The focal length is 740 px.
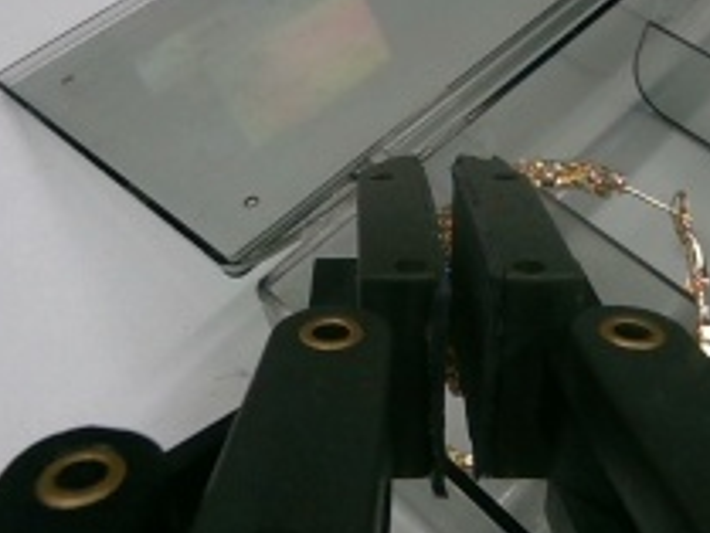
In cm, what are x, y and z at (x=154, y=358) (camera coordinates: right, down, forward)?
(-4.5, 2.1, 17.0)

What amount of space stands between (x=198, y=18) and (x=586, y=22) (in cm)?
12.1

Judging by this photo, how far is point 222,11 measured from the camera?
22.6 cm

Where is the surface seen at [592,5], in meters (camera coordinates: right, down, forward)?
(0.052, -0.057, 0.157)

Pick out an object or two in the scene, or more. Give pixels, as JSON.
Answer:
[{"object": "gold chain", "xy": [694, 249]}]

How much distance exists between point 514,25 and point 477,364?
15.6cm

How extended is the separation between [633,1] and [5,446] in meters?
0.17

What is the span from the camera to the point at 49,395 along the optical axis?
0.17 metres

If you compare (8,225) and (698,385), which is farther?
(8,225)

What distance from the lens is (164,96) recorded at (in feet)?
0.69

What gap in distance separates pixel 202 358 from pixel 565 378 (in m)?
0.11

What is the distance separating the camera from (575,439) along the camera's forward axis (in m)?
0.08

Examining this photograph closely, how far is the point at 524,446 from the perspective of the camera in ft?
0.28

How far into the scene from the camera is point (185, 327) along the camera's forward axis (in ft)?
0.57

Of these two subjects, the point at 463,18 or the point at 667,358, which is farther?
the point at 463,18

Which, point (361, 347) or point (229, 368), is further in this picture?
point (229, 368)

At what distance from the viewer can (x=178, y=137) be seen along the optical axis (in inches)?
7.94

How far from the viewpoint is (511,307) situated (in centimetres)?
7.9
